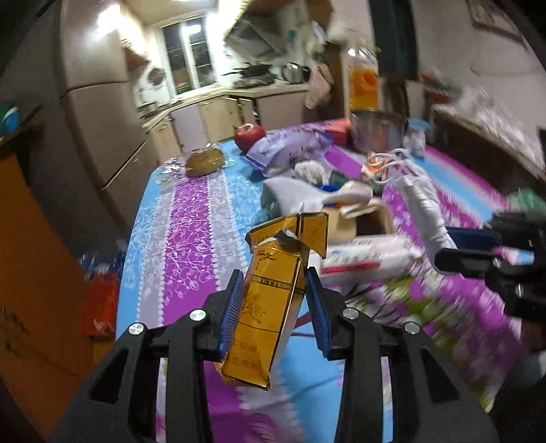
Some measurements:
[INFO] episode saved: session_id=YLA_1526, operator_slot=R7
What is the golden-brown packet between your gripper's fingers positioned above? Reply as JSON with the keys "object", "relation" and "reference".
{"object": "golden-brown packet", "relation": "above", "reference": "table with a colourful striped cloth"}

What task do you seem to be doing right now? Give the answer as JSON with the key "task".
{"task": "picking up or moving a packet at a cluttered table"}

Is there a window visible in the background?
Yes, there is.

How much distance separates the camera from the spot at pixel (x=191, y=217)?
33.5cm

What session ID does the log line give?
The session ID is YLA_1526.

